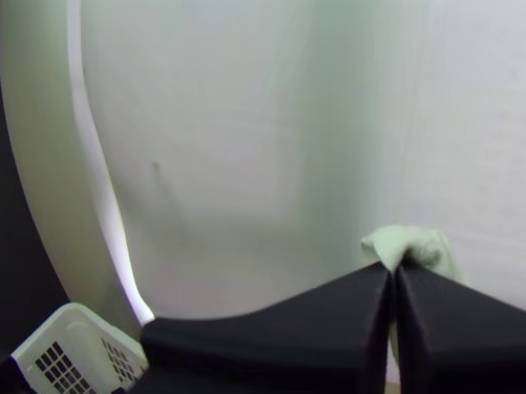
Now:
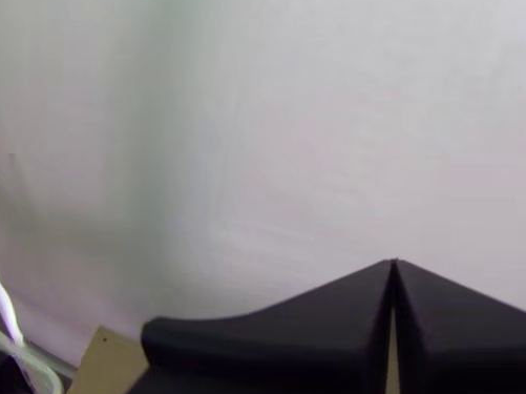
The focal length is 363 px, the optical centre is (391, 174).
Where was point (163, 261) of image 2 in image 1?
[337, 271]
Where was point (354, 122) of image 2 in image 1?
out of view
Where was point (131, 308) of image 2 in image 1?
hidden
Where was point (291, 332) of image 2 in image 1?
on the gripper
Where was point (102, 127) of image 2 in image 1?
[264, 132]
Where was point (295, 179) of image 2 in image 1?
[493, 172]
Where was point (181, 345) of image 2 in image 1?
on the gripper
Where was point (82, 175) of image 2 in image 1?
[242, 185]
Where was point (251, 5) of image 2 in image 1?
out of view
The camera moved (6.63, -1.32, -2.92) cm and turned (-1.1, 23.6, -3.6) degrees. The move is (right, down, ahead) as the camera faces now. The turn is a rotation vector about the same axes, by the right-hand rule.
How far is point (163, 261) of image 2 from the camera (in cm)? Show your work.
Match in image 1: (337, 271)
Lens distortion: too large to triangulate
Depth ≈ 46.3 cm
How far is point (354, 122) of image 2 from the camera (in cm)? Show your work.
Match in image 1: out of view, so can't triangulate
Depth ≈ 42.1 cm
